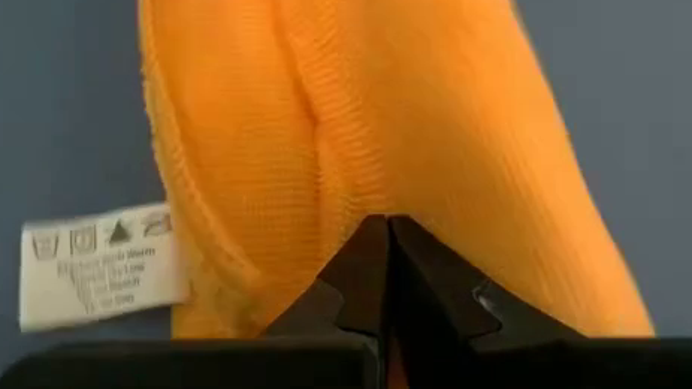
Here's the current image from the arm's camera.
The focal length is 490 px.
**Determine whether the white tag at pixel x=103, y=271 is wider than 0.0091 metres. Return a boolean.**
true

